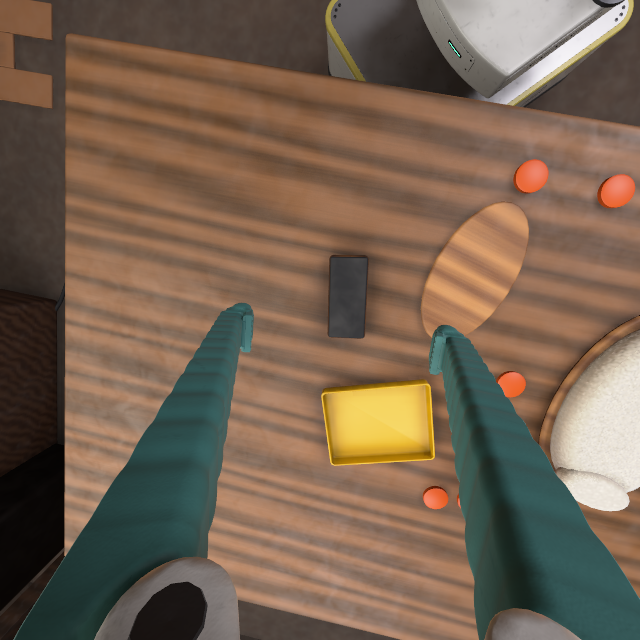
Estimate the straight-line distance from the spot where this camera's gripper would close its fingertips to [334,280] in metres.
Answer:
0.133

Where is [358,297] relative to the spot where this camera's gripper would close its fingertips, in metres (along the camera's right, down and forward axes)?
(0.036, -0.050, 0.111)

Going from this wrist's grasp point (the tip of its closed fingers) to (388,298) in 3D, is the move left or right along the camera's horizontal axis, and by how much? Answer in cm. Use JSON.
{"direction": "right", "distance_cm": 8.9}

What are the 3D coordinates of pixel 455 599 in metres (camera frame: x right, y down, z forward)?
(0.269, 0.555, 0.542)

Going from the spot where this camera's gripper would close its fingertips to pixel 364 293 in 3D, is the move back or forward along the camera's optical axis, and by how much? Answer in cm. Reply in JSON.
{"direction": "forward", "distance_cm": 11.0}

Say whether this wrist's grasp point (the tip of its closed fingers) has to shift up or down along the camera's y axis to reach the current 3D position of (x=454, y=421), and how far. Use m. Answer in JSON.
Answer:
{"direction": "down", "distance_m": 0.037}

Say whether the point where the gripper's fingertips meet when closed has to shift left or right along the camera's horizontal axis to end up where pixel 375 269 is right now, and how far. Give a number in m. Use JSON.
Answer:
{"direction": "right", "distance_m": 0.066}

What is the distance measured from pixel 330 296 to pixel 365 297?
0.053m

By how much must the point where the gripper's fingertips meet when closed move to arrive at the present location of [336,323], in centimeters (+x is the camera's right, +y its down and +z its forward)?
(0.3, -1.0, 12.1)

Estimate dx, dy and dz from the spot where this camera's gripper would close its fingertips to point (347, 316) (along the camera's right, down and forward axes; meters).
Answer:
(0.020, -0.021, 0.118)

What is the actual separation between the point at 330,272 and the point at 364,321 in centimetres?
9.1

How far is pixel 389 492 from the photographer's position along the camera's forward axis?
0.509 meters

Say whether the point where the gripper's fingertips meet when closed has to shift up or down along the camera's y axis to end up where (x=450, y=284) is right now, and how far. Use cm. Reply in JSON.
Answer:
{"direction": "up", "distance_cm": 7.1}

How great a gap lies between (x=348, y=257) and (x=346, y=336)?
12.0cm

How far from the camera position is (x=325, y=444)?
1.644ft

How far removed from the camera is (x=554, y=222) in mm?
405

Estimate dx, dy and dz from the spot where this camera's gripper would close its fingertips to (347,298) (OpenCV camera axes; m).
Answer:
(0.019, -0.049, 0.113)

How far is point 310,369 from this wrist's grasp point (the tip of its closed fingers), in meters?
0.192

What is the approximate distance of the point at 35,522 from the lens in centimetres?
115.8

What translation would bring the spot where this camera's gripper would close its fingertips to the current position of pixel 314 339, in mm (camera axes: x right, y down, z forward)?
(-32, 17, 164)
